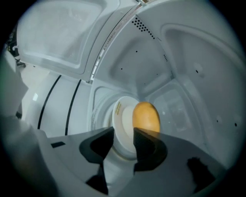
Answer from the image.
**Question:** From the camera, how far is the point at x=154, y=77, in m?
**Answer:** ~0.209 m

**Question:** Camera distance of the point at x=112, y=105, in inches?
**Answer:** ~6.0 in

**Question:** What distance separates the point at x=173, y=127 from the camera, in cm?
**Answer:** ~16.4 cm

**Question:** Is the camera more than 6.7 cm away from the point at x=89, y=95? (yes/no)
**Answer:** yes

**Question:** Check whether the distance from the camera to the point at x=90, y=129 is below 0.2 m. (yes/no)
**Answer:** yes

